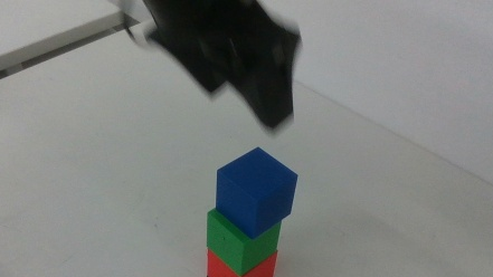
Prompt: Could you estimate how far the blue cube at x=254, y=180 is from the camera?
Response: ~41.9cm.

Prompt: Is the blue cube at x=254, y=180's width under 10cm?
Response: Yes.

Prompt: How far is the green cube at x=242, y=251 from where the picture was taken?
Response: ~45.0cm.

Prompt: Distance between the green cube at x=242, y=251 and the blue cube at x=254, y=180 please
Response: ~7.0cm.

